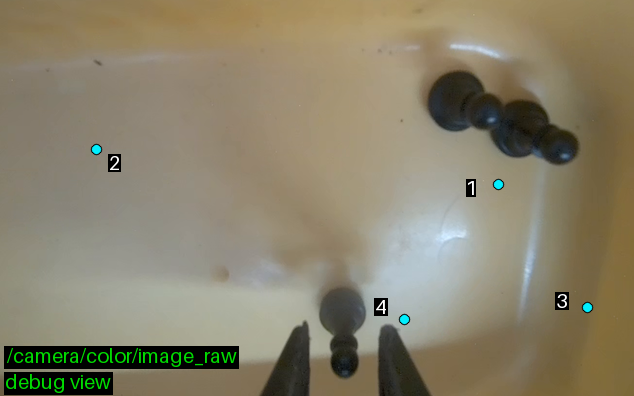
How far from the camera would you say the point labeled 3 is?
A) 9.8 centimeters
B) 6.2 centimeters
A
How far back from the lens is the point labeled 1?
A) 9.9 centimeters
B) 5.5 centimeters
A
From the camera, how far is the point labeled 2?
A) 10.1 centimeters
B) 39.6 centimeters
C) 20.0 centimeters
A
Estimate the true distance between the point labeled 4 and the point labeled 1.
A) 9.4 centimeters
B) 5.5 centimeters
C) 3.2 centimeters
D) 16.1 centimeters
B
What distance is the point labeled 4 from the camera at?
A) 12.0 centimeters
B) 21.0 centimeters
A
